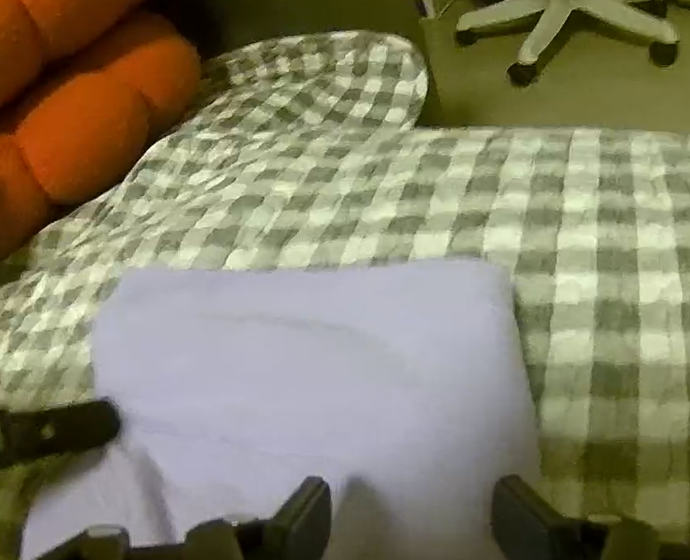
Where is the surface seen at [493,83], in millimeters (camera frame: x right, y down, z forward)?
(314, -437, 1278)

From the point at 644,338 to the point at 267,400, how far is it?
139 millimetres

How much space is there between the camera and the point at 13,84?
1.462 feet

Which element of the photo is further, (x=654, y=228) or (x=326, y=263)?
(x=326, y=263)

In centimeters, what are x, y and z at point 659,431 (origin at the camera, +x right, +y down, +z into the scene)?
(10.2, 4.8, 17.7)

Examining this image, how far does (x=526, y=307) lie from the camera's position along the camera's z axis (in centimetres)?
23.8

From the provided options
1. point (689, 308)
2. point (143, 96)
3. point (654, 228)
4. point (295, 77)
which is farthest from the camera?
point (295, 77)

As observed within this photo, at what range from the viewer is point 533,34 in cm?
123.3

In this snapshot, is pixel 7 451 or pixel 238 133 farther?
pixel 238 133

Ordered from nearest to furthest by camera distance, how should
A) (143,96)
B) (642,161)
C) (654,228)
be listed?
(654,228), (642,161), (143,96)

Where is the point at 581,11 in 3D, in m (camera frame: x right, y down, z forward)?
(0.530, -0.647, 1.270)

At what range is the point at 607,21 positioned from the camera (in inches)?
52.78

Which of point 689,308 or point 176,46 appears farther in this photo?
point 176,46

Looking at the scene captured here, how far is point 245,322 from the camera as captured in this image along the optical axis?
0.237 m

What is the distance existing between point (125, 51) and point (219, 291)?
359 mm

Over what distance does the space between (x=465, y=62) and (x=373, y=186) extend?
1.190m

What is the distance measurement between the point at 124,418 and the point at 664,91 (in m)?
1.207

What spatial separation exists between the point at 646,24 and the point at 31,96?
1.215 meters

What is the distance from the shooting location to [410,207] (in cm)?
31.5

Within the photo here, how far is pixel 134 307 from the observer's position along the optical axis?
0.257 m

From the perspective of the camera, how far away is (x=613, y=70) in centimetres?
119.2

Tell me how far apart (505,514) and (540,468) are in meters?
0.076

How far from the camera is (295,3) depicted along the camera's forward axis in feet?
1.821
